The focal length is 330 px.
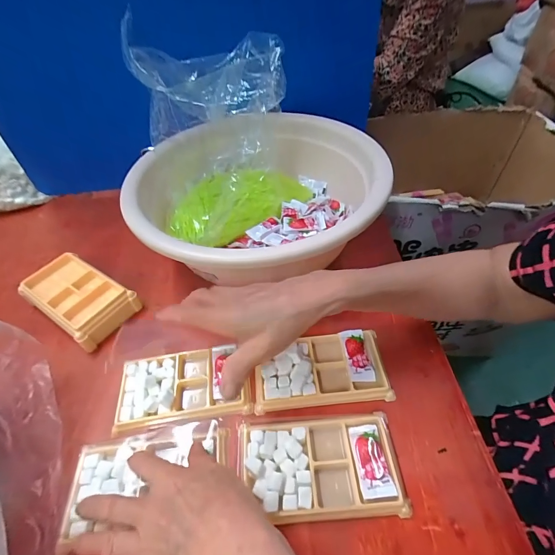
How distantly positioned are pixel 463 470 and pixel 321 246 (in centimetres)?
23.0

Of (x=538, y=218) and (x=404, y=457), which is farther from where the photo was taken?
(x=538, y=218)

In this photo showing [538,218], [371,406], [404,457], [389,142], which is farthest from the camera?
[389,142]

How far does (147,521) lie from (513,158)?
110.1 centimetres

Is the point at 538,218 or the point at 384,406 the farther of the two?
the point at 538,218

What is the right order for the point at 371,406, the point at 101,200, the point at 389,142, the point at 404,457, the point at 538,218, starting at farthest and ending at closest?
the point at 389,142 > the point at 538,218 > the point at 101,200 > the point at 371,406 > the point at 404,457

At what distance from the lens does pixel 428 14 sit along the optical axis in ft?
2.195

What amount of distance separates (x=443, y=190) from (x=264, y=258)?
943 mm

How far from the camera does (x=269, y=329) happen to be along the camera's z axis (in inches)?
9.95

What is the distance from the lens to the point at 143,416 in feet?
1.041

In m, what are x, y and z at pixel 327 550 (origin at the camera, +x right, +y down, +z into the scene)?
(0.038, 0.210, 0.251)

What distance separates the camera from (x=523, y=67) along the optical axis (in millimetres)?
1757

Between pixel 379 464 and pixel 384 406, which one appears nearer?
pixel 379 464

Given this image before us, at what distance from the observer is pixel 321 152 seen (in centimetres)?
50.8

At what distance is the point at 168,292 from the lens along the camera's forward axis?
43.3 centimetres

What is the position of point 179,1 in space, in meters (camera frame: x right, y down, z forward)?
(-0.084, -0.236, 0.281)

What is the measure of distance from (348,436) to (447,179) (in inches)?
37.84

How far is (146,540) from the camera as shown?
0.221 meters

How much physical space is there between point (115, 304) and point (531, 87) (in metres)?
2.311

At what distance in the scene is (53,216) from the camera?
57.0 centimetres

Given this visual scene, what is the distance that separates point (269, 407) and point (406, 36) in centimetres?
78.4

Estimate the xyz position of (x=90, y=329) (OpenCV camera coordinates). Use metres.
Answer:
(-0.213, 0.059, 0.374)

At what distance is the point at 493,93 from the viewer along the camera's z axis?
2.061m
